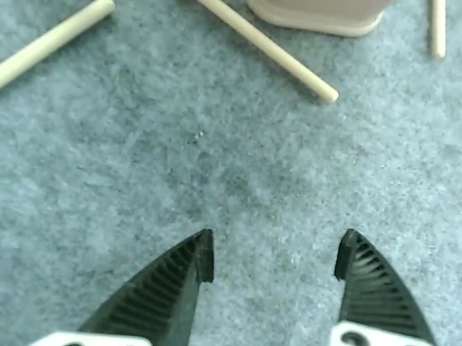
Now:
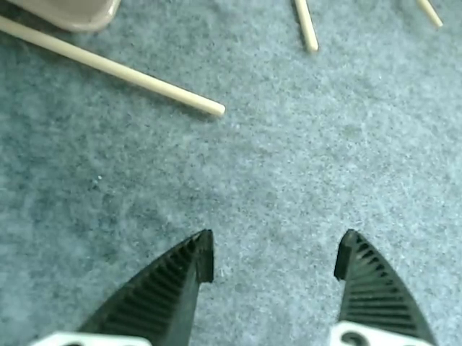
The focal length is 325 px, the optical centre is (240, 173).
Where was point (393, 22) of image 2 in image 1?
out of view
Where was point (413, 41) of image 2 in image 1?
out of view
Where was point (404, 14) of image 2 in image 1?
out of view
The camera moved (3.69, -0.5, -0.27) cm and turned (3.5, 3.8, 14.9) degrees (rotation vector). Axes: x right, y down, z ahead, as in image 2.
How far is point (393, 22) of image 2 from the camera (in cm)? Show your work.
Match in image 1: out of view, so can't triangulate
Depth by eye ≈ 23.4 cm
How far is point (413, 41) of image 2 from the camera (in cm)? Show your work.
Match in image 1: out of view, so can't triangulate
Depth by eye ≈ 23.6 cm
